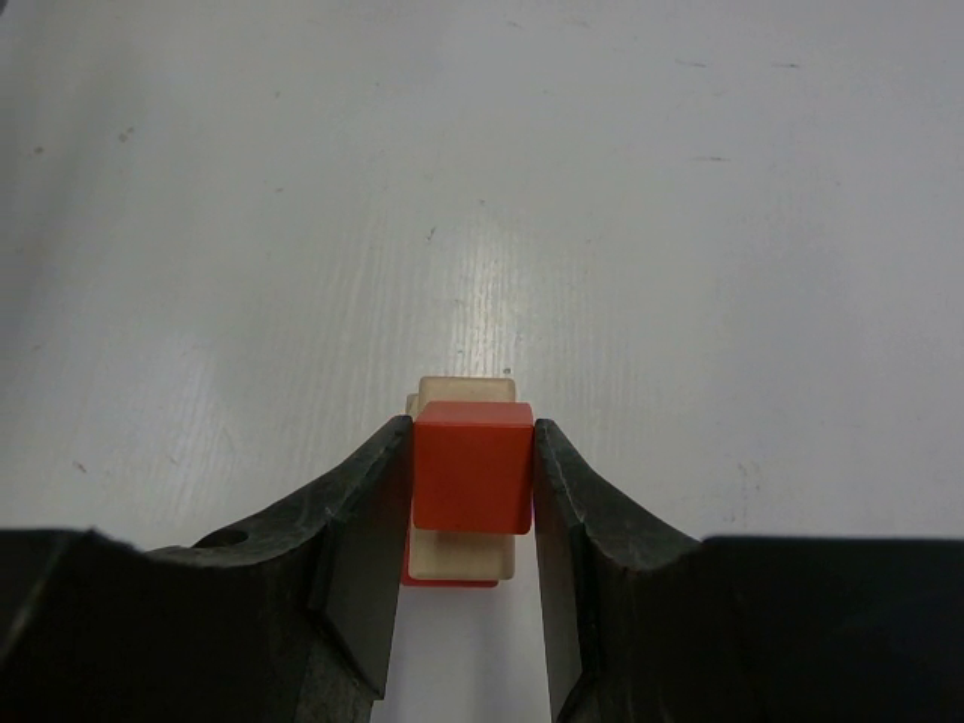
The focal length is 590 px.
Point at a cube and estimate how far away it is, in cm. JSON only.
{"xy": [473, 445], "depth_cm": 14.2}
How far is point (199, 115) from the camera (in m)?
0.296
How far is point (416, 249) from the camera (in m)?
0.280
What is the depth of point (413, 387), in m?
0.257
